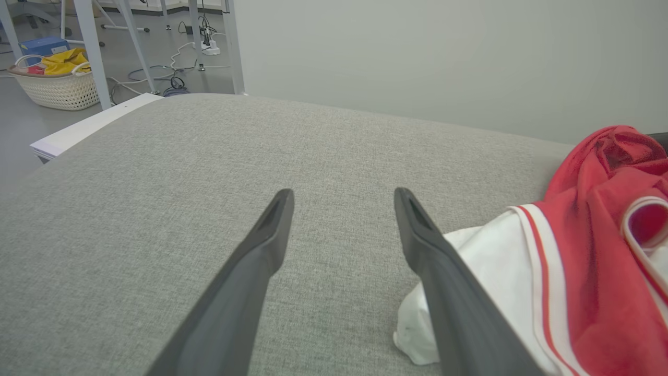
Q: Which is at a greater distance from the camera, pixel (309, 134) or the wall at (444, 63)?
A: wall at (444, 63)
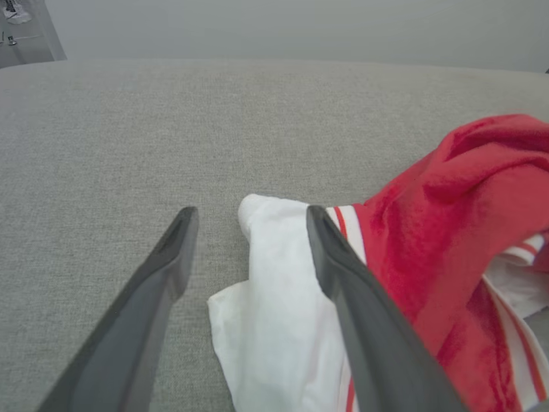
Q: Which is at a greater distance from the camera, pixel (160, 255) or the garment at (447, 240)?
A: garment at (447, 240)
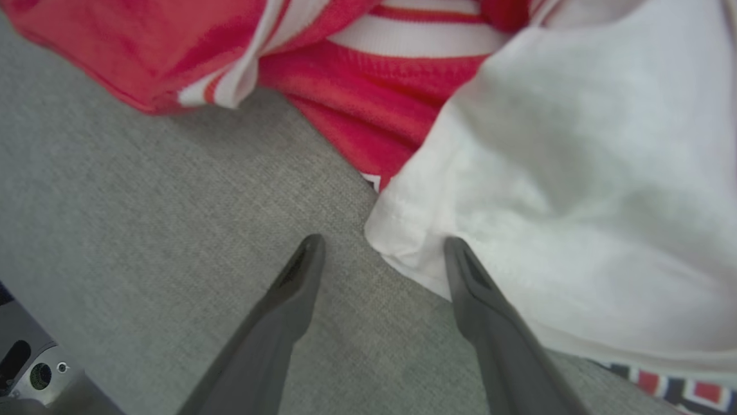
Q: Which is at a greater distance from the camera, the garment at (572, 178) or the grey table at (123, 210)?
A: grey table
